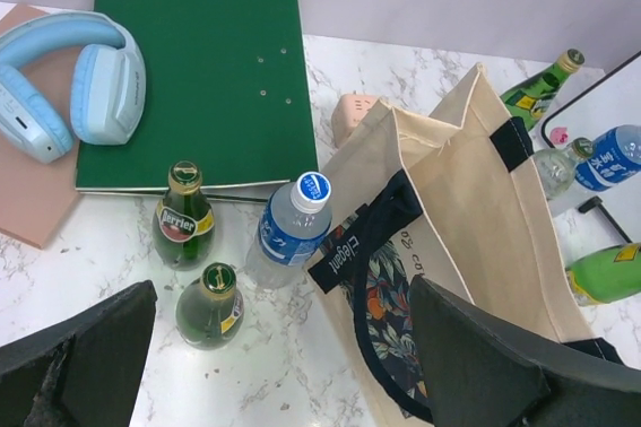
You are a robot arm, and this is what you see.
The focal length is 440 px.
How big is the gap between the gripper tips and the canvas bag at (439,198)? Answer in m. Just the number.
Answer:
0.358
